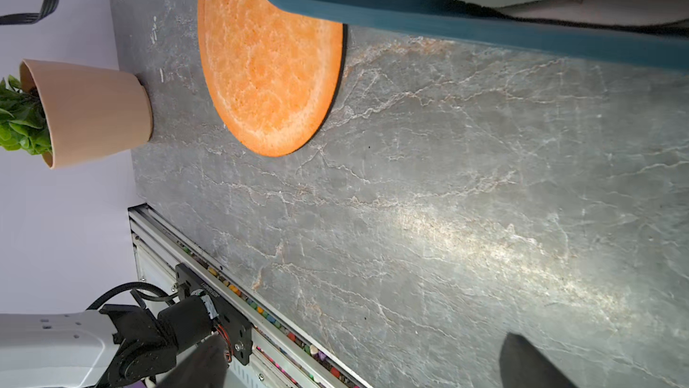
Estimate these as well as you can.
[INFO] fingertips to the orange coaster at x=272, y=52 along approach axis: 23.6 cm
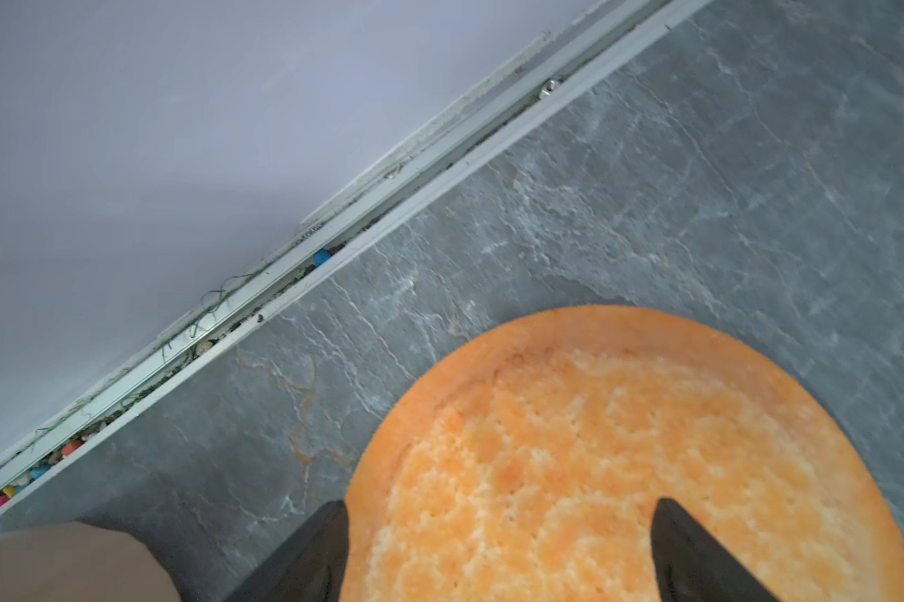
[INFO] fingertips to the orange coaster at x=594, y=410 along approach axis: 5.0 cm
